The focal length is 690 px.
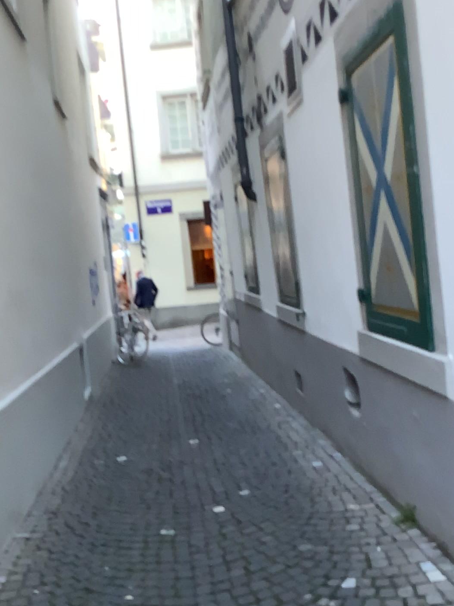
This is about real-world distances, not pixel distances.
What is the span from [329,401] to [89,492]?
176 centimetres

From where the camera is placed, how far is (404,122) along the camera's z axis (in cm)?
296

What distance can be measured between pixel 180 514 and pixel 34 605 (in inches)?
44.3

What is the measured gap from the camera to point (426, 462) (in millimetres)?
3152

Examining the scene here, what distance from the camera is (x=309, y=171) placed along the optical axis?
4764 mm

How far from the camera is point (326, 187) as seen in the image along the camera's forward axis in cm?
444

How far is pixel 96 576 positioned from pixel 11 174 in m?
2.78

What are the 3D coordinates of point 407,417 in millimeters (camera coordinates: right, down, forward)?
(893, 565, 3381)

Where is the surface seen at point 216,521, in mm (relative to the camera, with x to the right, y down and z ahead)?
(-58, 1193, 3772)

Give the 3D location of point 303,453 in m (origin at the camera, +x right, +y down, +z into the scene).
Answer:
(0.54, 1.06, 4.84)

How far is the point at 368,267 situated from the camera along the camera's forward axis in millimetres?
3779

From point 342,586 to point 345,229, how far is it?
2014 millimetres

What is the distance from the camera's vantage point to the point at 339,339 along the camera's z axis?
4.31m

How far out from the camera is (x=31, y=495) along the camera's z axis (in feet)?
13.9

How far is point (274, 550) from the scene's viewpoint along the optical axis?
3297 millimetres

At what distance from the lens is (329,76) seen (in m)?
3.97
